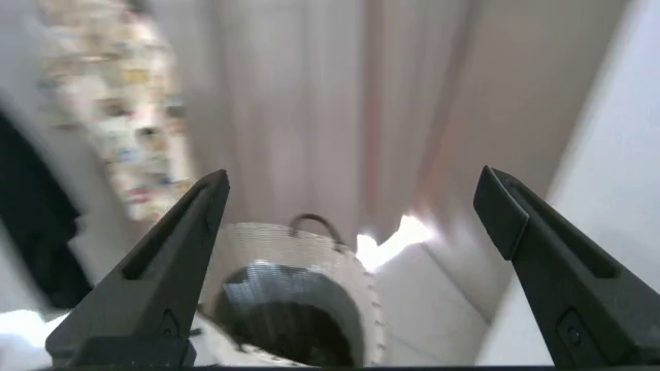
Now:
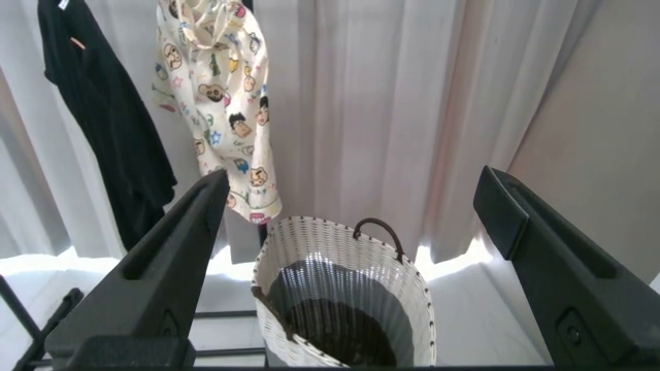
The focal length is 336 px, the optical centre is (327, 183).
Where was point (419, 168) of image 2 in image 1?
[346, 157]
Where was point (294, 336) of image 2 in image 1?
[243, 346]
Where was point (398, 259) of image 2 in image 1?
[336, 249]
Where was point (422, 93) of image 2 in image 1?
[337, 83]
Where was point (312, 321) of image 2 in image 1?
[264, 325]
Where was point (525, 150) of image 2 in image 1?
[439, 127]
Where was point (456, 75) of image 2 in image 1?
[367, 63]
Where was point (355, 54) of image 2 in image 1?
[265, 50]
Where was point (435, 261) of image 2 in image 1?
[378, 243]
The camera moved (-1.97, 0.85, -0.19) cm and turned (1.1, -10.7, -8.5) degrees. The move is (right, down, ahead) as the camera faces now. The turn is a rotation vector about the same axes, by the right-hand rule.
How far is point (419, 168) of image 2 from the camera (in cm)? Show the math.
Same point in image 1: (346, 157)
Lens distortion: small
With the camera's turn undone = (346, 157) rotated by (-1.1, 10.7, 8.5) degrees = (413, 171)
Disparity in x = 413 − 419 = -6 px, too small to triangulate
Depth ≈ 113.3 cm
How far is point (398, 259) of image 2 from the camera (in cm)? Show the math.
Same point in image 1: (336, 249)
Lens distortion: small
With the camera's turn undone = (336, 249) rotated by (-1.1, 10.7, 8.5) degrees = (389, 262)
Disparity in x = 389 − 398 = -9 px, too small to triangulate
Depth ≈ 80.0 cm
